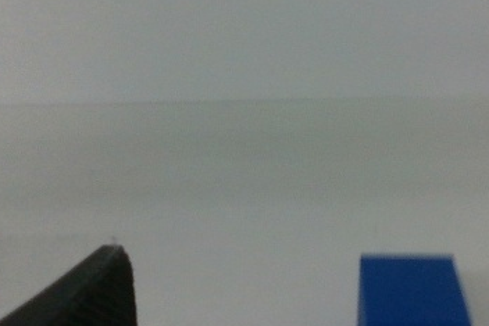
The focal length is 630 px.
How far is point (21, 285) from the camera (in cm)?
40.3
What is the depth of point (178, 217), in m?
0.469
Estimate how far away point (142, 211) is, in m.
0.478
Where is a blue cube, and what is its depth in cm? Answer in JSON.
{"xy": [413, 314], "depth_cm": 29.8}
